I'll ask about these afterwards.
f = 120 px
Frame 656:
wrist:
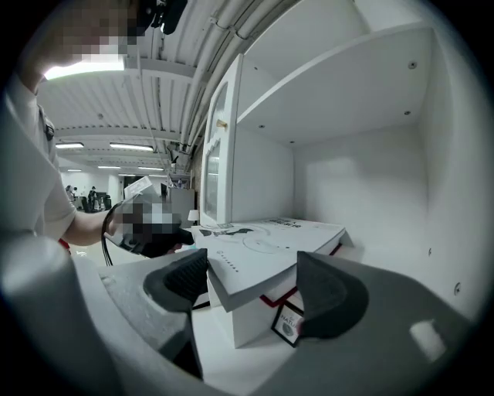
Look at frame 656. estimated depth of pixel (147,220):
0.17 metres
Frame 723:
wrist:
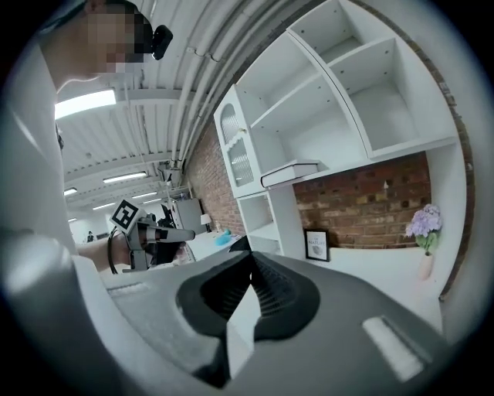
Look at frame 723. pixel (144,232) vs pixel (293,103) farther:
Pixel (293,103)
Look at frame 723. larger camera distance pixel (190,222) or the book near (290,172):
Pixel (190,222)
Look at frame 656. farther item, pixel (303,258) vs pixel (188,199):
Pixel (188,199)
